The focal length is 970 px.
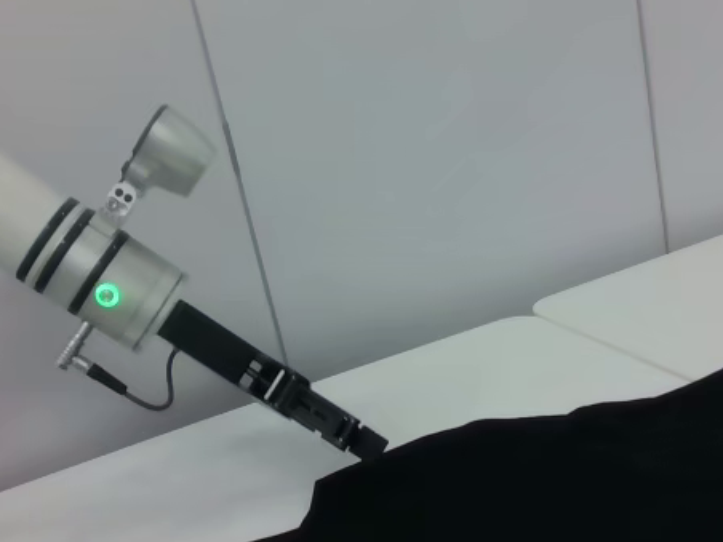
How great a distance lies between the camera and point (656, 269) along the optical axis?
88.9cm

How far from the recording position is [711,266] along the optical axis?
0.866 m

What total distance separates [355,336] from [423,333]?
0.216ft

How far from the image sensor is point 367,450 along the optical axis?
0.608 meters

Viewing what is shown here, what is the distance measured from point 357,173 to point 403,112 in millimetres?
66

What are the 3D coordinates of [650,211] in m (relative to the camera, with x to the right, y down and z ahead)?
(0.278, -0.057, 0.947)

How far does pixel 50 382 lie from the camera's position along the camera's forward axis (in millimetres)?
812

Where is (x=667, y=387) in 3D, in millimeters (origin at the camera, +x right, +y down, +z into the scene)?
(207, 79, 665)

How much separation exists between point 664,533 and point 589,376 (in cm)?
21.5

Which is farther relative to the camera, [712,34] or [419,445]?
[712,34]

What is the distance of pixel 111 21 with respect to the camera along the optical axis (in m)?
0.760

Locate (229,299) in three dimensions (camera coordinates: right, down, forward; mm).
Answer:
(-117, 26, 855)

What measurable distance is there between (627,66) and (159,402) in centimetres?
51.9

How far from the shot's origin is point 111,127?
0.783 m

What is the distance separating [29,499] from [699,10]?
71.1 centimetres

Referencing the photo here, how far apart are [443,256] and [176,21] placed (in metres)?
0.317

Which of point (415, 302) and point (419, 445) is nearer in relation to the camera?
point (419, 445)

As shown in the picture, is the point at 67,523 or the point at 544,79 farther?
the point at 544,79

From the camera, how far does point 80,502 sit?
0.695 m

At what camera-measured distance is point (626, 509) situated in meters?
0.527

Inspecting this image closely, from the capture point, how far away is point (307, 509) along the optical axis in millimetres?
615
